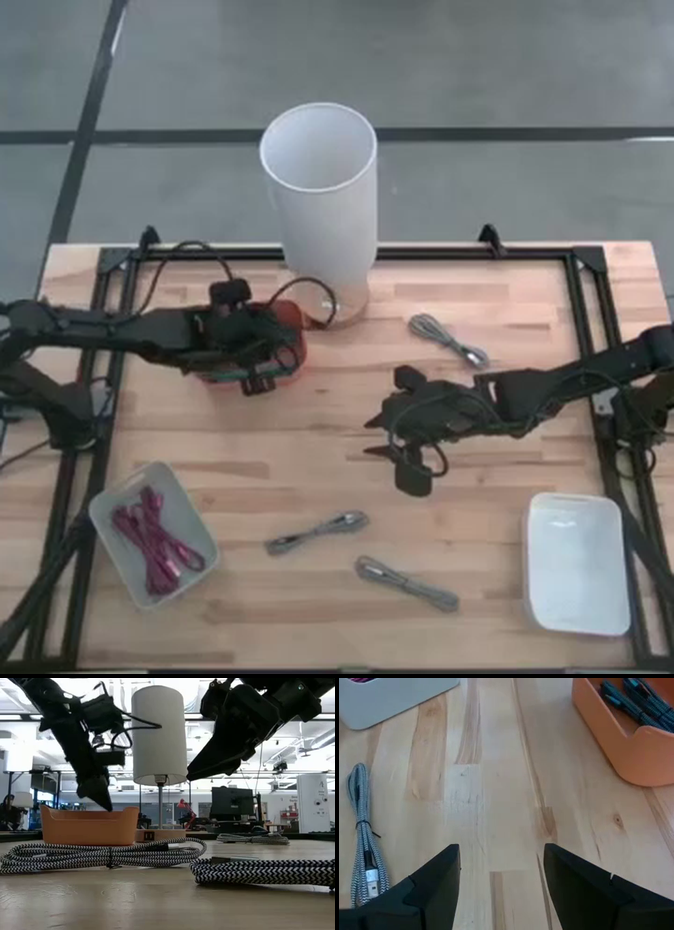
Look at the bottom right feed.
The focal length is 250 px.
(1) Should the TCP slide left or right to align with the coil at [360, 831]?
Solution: Left.
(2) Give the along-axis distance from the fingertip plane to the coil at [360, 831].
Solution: 11 centimetres.
